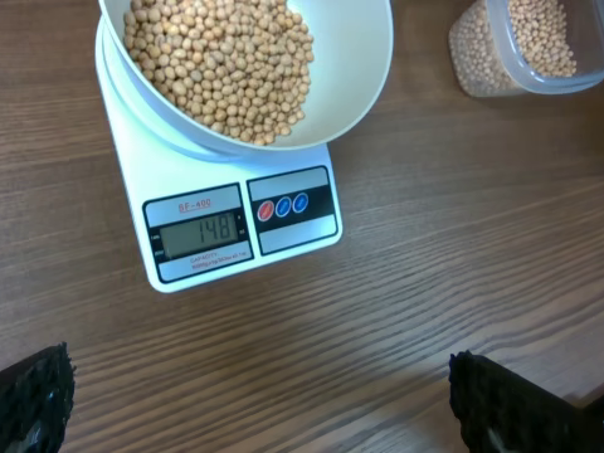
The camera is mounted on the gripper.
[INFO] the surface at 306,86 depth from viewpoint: 287mm
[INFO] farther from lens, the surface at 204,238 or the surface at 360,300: The surface at 360,300
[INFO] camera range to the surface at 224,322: 292mm
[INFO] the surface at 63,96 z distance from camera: 258mm
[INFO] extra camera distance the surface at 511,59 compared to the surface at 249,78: 97mm
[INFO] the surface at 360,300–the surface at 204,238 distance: 145mm
